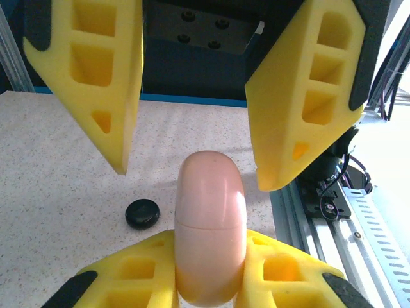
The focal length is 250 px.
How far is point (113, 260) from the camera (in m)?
0.07
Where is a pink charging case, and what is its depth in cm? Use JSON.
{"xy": [211, 238], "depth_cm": 6.0}
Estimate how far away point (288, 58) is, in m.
0.08
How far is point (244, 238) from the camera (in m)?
0.07
